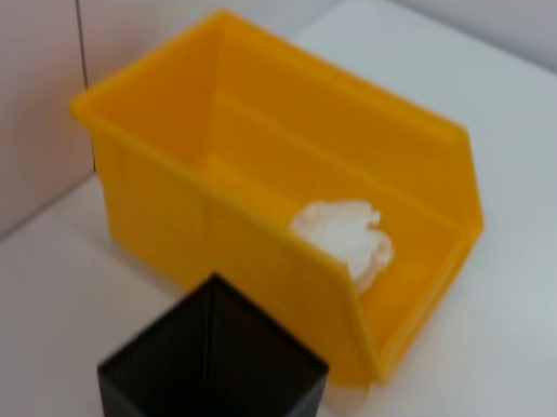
[request] Which is further off, point (388, 278) or point (288, 311)?
[reply] Point (388, 278) lies farther out.
[request] From the viewpoint of this shot, is point (370, 22) under 450 millimetres away?
[reply] No
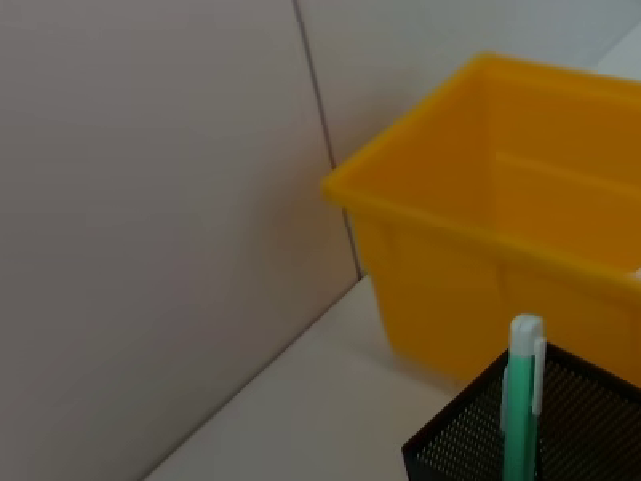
[request] Which is further off, point (278, 226) or point (21, 245)?
[reply] Point (278, 226) lies farther out.
[request] From the viewpoint of this shot, is point (462, 275) under 200 millimetres away?
[reply] No
